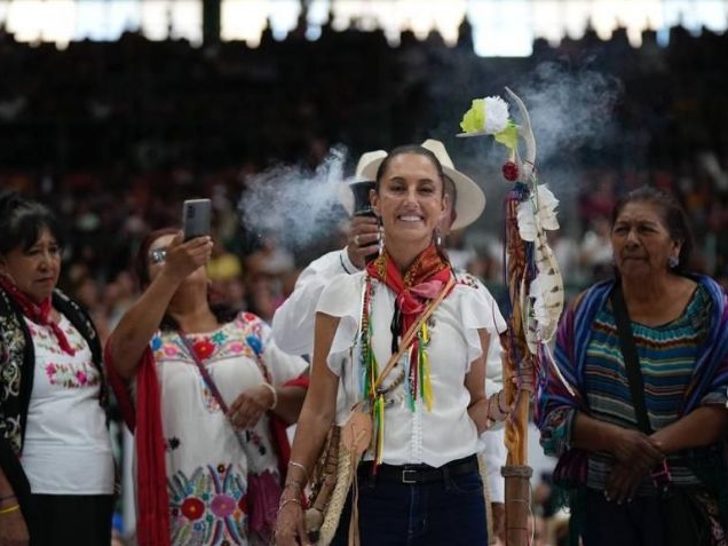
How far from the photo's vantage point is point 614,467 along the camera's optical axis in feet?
28.8

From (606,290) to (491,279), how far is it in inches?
469

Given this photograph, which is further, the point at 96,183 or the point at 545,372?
the point at 96,183

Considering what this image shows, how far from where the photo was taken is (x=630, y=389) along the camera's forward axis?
8.78 m

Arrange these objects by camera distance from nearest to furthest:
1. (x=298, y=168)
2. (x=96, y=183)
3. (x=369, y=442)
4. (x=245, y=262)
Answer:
(x=369, y=442)
(x=298, y=168)
(x=245, y=262)
(x=96, y=183)

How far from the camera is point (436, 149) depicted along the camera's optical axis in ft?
31.1

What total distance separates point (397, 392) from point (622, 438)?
55.6 inches

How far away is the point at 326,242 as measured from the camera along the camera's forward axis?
434 inches

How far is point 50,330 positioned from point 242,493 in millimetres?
838

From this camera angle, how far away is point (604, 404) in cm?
890

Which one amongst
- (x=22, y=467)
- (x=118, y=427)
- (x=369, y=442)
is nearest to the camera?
(x=369, y=442)

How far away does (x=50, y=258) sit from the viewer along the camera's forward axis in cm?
919

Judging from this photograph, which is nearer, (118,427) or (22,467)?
(22,467)

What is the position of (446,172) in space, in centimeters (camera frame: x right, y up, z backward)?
(28, 34, -914)

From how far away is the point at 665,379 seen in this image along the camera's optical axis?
28.7 ft

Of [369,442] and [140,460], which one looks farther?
[140,460]

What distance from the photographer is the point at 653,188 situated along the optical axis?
9.37 meters

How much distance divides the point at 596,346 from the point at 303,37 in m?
25.6

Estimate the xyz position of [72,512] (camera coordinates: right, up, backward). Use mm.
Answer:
(-935, -768, -8816)

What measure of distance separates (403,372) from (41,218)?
224 cm

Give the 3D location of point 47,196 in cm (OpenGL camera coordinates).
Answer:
(-338, 82, -2935)

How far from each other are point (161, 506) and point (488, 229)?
16526 mm

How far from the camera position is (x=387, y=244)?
7.79m
